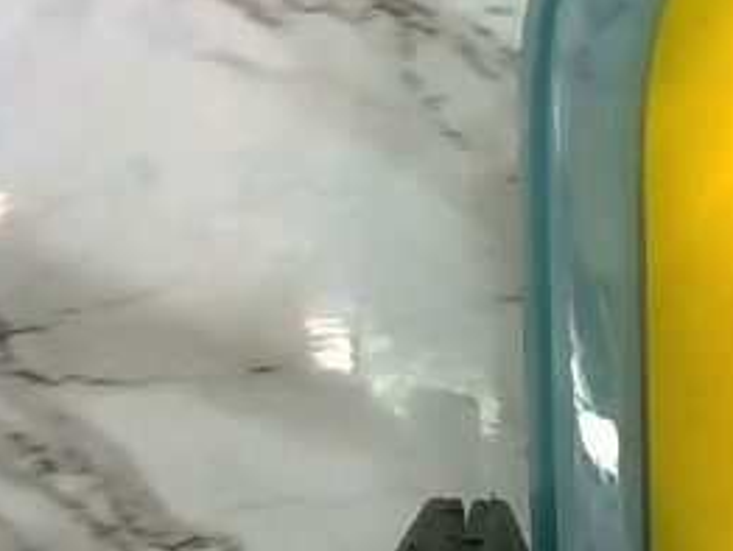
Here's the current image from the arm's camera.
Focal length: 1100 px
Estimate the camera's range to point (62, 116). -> Its depth is about 20.0cm.
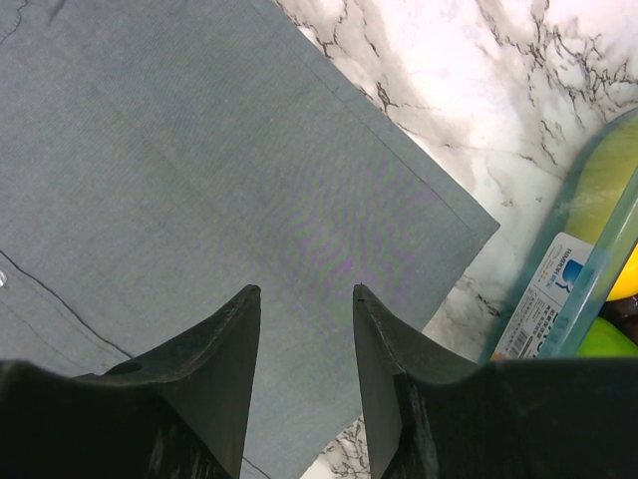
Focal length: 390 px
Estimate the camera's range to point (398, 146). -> Its depth is about 23.0cm.
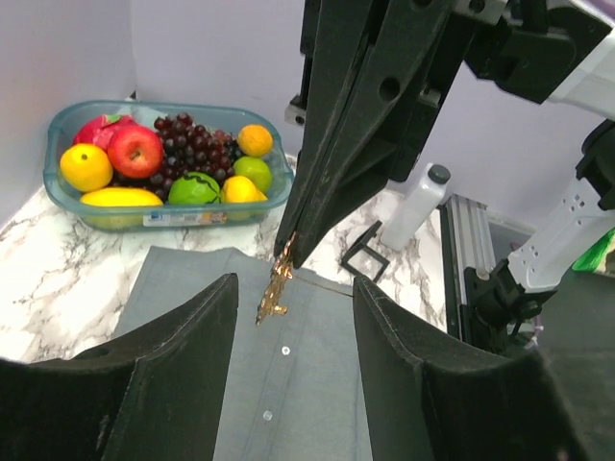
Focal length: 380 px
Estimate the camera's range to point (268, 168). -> Its depth is about 68.2cm.
